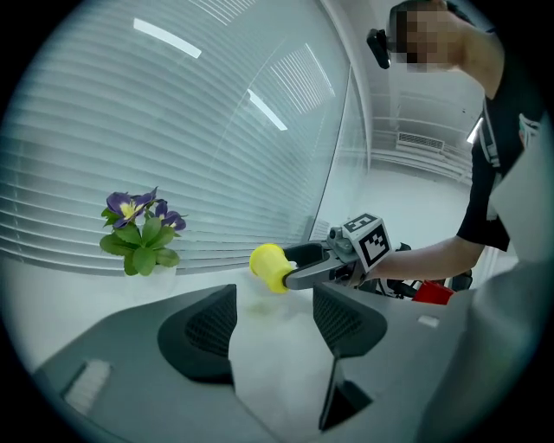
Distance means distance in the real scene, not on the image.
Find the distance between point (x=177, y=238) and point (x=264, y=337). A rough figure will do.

23 centimetres

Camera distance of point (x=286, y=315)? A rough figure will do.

21 centimetres

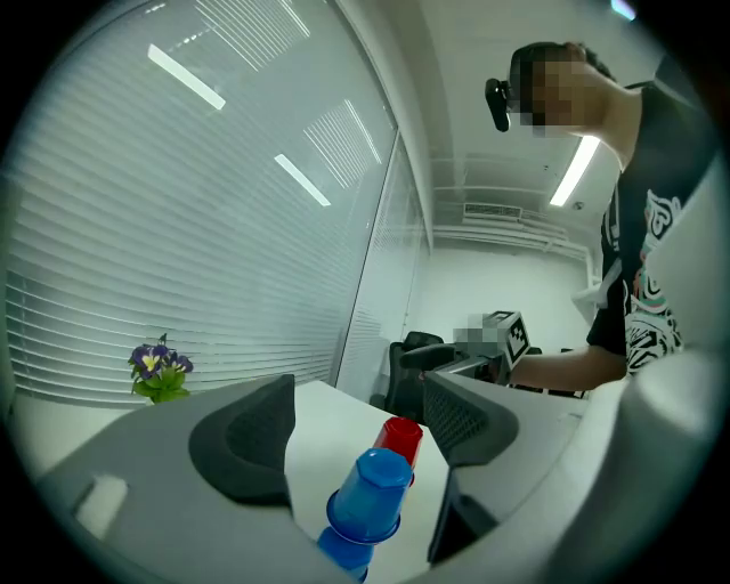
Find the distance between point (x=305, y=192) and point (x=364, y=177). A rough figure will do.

37 centimetres

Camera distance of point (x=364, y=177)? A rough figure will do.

69 centimetres

